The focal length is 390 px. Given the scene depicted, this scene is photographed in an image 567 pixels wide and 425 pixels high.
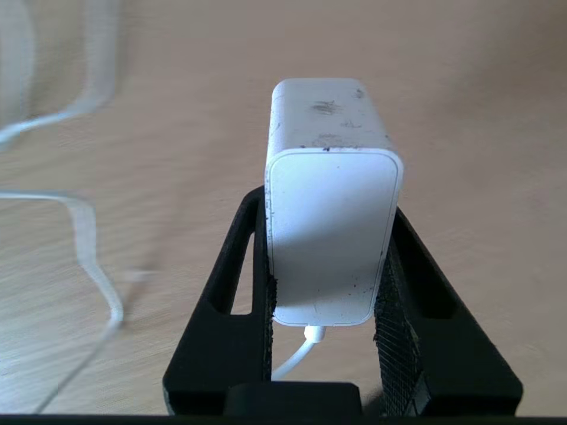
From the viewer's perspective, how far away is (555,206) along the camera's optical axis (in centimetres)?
21.9

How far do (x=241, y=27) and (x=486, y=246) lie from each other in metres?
0.189

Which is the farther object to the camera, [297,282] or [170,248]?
[170,248]

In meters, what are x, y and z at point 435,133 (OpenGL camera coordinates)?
(0.086, 0.045, -0.217)

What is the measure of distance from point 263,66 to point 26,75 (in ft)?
0.459

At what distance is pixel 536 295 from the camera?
8.89 inches

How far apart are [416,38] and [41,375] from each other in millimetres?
306

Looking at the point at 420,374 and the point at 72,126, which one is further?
the point at 72,126

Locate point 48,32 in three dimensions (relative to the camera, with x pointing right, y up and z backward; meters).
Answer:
(-0.137, 0.105, -0.224)

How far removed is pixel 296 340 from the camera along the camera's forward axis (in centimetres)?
23.1

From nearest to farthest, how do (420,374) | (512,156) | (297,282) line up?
(420,374)
(297,282)
(512,156)

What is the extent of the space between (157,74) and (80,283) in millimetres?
135

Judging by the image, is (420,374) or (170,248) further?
(170,248)

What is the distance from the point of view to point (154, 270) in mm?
232

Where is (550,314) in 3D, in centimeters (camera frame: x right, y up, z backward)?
(16.2, -6.2, -22.8)

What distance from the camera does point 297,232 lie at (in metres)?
0.092

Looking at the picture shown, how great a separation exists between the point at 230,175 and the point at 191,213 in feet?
0.105

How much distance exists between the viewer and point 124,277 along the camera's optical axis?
23.3 centimetres

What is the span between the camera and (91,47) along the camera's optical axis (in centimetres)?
22.3

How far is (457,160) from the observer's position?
21.8cm

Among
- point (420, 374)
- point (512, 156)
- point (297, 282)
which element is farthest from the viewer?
point (512, 156)

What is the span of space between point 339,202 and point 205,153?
0.154m

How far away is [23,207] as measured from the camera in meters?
0.233
